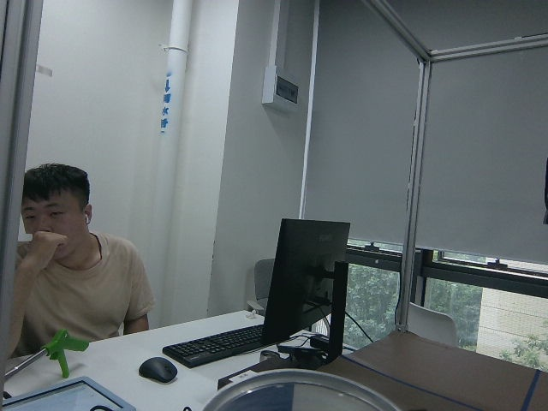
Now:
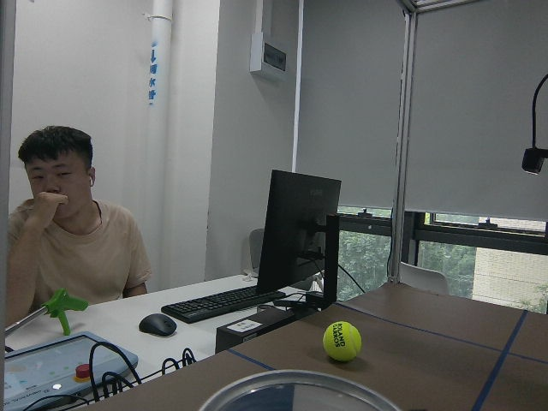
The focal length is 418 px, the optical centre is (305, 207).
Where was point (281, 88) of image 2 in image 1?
[292, 119]
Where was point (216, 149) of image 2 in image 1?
[225, 180]
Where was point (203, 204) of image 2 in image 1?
[209, 234]
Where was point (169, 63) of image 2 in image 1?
[182, 93]
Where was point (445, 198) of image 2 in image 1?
[454, 237]
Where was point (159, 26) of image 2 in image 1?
[175, 57]
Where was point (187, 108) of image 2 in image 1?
[198, 137]
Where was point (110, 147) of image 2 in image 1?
[119, 174]
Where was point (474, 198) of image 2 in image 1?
[484, 239]
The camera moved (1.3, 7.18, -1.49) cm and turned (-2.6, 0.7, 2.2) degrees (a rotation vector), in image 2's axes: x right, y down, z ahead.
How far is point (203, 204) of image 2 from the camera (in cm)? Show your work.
Match in image 1: (209, 234)
Lens distortion: small
Without the rotation = (209, 234) rotated by (2.6, -0.7, -2.2) degrees = (205, 219)
Shift in y = 219 − 204 = 15 px
Pixels from centre = 219 − 207 = 12 px
Depth = (focal length × move down − pixels from centre × move ahead) / shift = (418 × 7.18 − 12 × (-1.49)) / 15 = (3001.24 − (-17.88)) / 15 = 3019.12 / 15 = 201.3 cm
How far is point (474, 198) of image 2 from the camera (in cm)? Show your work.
Match in image 1: (484, 239)
Lens distortion: small
Without the rotation = (484, 239) rotated by (2.6, -0.7, -2.2) degrees = (478, 213)
Shift in y = 213 − 198 = 15 px
Pixels from centre = 213 − 207 = 6 px
Depth = (focal length × move down − pixels from centre × move ahead) / shift = (418 × 7.18 − 6 × (-1.49)) / 15 = (3001.24 − (-8.94)) / 15 = 3010.18 / 15 = 200.7 cm
